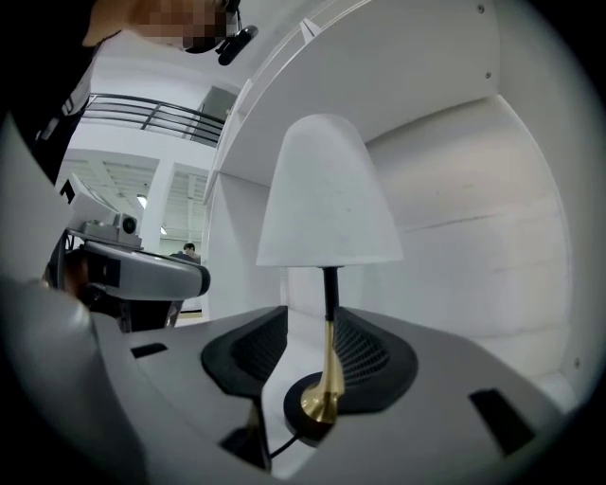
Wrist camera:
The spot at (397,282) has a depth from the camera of 9.3 inches.
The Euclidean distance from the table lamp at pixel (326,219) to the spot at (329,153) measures 2.5 inches.
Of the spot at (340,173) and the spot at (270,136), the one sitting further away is the spot at (270,136).
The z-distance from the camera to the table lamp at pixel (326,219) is 3.8 inches.
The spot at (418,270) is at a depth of 8.3 inches.
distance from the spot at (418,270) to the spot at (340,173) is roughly 8.9 inches
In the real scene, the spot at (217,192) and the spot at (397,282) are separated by 19.6 inches, point to point.
